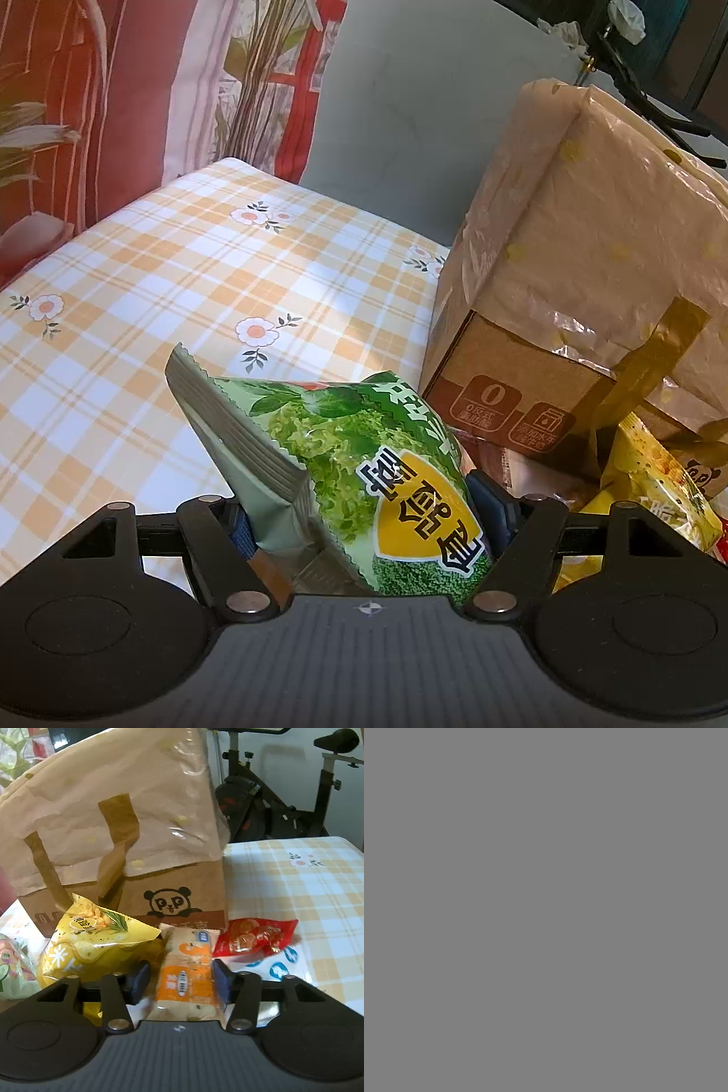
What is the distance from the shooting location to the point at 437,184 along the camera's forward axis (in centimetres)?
137.5

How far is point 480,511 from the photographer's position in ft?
0.38

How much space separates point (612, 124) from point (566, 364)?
0.14m

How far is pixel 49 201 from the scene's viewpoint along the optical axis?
0.966 ft

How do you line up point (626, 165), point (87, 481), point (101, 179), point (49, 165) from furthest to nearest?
point (101, 179) → point (49, 165) → point (87, 481) → point (626, 165)

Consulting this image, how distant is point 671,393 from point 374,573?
22.6 cm

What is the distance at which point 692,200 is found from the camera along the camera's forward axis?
0.473 feet

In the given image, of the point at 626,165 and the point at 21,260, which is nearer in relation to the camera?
the point at 626,165

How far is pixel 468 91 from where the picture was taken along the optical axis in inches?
44.63

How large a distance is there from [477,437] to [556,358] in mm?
86

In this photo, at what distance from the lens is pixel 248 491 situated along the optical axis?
108 millimetres

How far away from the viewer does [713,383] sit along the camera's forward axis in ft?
0.65

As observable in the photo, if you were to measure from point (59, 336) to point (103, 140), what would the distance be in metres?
0.23

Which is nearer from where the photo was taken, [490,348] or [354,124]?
[490,348]

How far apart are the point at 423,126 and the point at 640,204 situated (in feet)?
3.97

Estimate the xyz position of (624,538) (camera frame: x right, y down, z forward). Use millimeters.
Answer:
(56, 37, 71)

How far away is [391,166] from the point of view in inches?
48.39

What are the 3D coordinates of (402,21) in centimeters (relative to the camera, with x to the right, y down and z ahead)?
(10.0, -93.7, 85.7)

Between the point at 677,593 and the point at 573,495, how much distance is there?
0.820 feet

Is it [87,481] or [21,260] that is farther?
[21,260]

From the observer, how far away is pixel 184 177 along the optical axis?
0.45 metres

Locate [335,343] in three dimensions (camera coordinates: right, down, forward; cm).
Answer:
(-2.1, -1.6, 31.2)

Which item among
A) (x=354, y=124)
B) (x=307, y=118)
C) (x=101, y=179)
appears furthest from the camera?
(x=354, y=124)
